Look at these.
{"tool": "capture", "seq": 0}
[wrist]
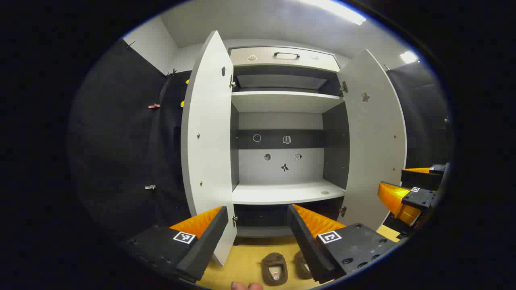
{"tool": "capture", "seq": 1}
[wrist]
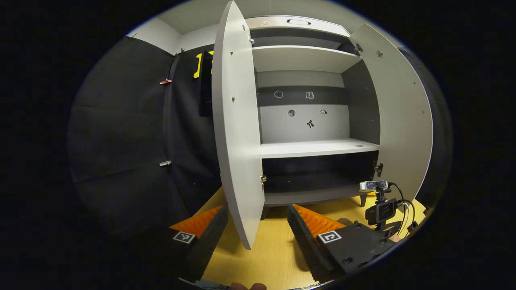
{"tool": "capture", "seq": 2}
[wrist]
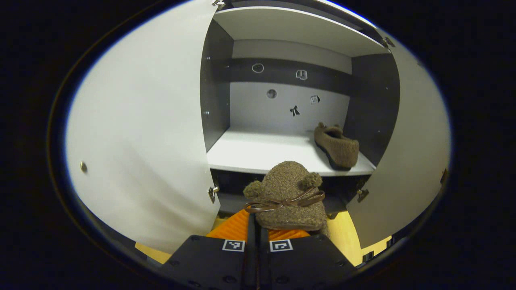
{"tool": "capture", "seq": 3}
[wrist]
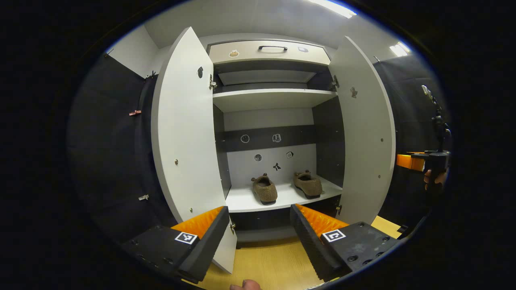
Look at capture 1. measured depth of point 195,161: 0.941 meters
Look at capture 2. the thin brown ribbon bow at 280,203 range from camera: 0.108 meters
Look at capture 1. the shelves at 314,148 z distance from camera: 0.417 meters
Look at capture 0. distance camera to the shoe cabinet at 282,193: 0.486 meters
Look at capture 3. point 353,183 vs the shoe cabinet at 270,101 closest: Point 353,183
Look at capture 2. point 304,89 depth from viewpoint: 0.419 meters
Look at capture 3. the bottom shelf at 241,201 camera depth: 0.455 meters
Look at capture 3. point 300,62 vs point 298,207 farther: Point 300,62
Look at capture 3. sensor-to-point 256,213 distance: 0.616 meters
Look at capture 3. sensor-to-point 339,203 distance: 0.407 meters
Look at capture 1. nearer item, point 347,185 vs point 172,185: Point 347,185
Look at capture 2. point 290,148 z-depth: 0.363 meters
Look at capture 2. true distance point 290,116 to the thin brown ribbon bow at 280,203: 0.433 meters
